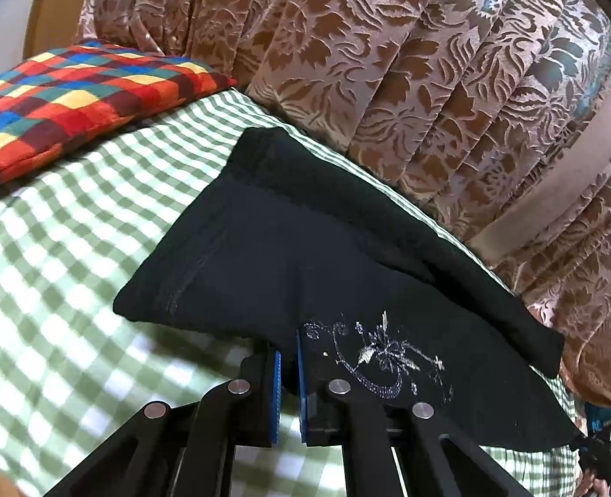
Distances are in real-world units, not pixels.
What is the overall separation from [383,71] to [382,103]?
61 millimetres

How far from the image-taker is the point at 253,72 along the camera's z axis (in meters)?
0.42

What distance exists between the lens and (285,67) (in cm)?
38.3

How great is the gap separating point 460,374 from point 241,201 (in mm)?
242

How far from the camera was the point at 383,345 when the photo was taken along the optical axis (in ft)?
0.57

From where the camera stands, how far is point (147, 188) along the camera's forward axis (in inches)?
9.48

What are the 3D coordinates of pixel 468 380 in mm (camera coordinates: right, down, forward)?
(159, 121, 200)

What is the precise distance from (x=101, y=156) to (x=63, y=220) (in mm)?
99

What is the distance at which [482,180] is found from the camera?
1.334 feet

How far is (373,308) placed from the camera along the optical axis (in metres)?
0.19

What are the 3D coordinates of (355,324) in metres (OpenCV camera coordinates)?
(0.034, 0.050, 0.174)

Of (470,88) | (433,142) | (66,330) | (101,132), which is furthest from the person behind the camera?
(433,142)

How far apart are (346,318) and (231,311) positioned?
76mm

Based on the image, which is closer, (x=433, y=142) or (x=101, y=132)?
(x=101, y=132)

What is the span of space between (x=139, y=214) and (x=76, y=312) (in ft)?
0.37

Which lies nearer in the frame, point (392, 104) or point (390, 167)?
point (392, 104)

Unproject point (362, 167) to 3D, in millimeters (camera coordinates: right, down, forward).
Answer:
(112, -157, 497)

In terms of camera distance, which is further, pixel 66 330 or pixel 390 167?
pixel 390 167

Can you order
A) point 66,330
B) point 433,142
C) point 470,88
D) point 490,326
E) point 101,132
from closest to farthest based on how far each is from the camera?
1. point 66,330
2. point 101,132
3. point 490,326
4. point 470,88
5. point 433,142

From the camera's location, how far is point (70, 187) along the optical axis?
17.9 centimetres

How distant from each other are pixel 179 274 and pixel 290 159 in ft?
0.50

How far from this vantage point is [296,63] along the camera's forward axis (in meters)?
0.37

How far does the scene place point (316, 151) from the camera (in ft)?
1.44
